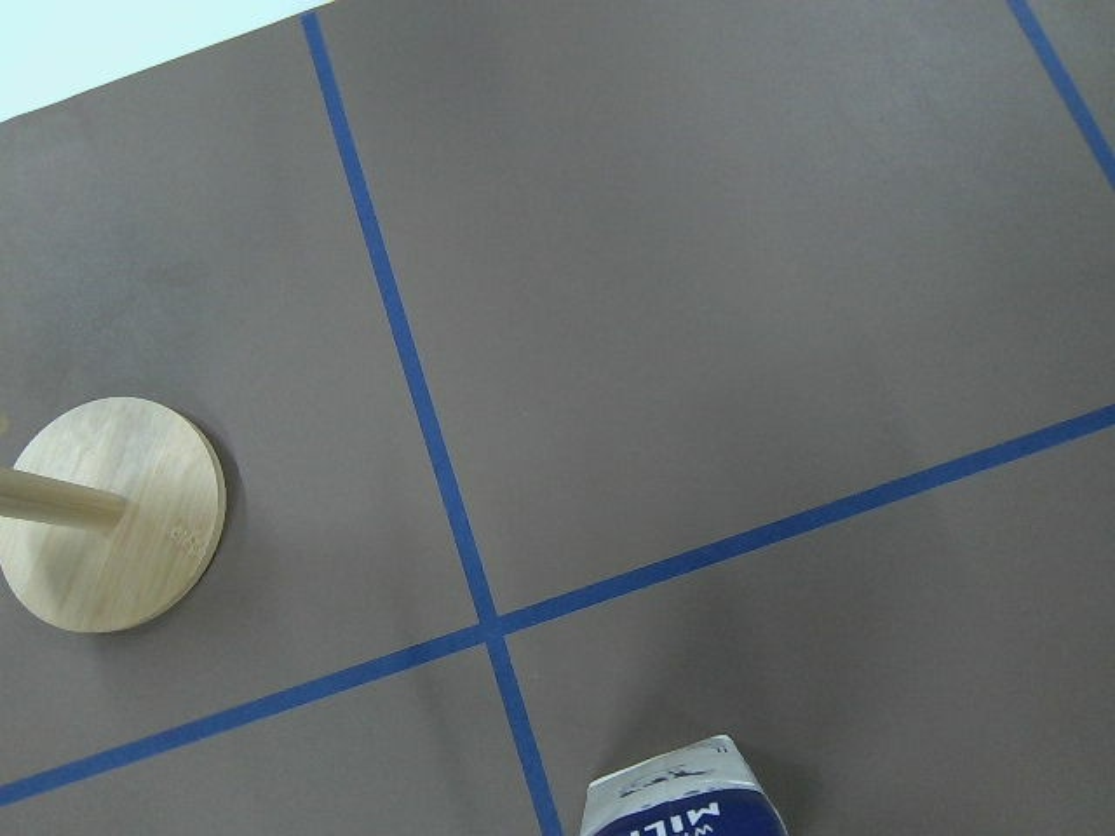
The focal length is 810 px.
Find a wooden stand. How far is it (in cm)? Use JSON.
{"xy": [114, 516], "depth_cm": 43.1}
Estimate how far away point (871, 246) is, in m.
0.444
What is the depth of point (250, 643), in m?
0.428
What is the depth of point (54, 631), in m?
0.440
